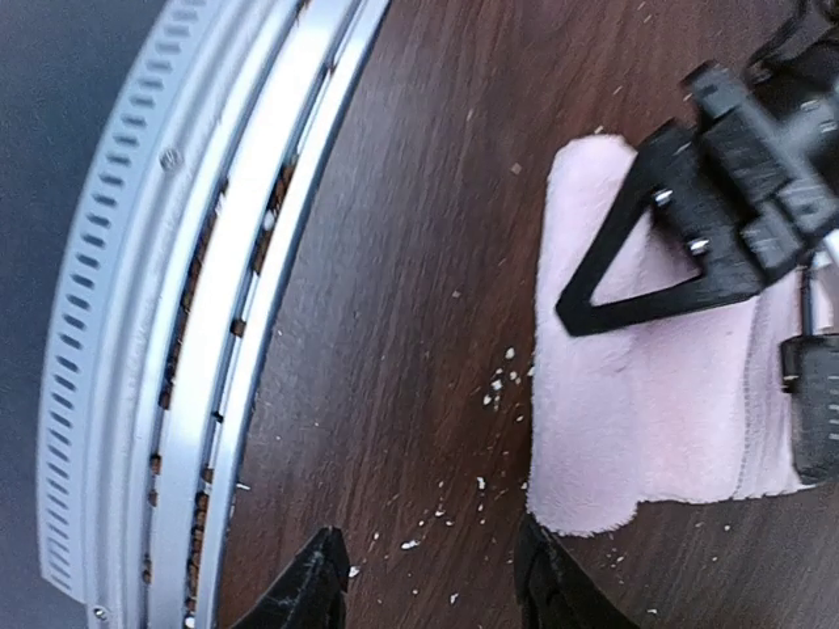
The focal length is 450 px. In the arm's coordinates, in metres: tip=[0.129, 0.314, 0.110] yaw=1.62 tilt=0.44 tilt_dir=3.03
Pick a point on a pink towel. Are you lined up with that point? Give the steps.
Pink towel: at (669, 409)
Going straight down, the gripper lands at: (415, 438)
Gap right in the picture ≈ 0.116 m
Gap up in the picture ≈ 0.009 m
Picture right, in the arm's axes = (cos(yaw), sin(yaw)) = (cos(1.62), sin(1.62)) = (-0.049, 0.999)
Picture up, in the arm's axes = (-sin(yaw), cos(yaw)) = (-0.999, -0.049)
Move = gap right × picture right + gap up × picture up = 0.116 × (-0.049, 0.999) + 0.009 × (-0.999, -0.049) = (-0.015, 0.115) m
New position = tip + move = (0.129, 0.314) + (-0.015, 0.115) = (0.114, 0.429) m
Distance to move = √((-0.015)² + 0.115²) = 0.116 m
Lined up (within 0.02 m)? 0.116 ≥ 0.02, so no
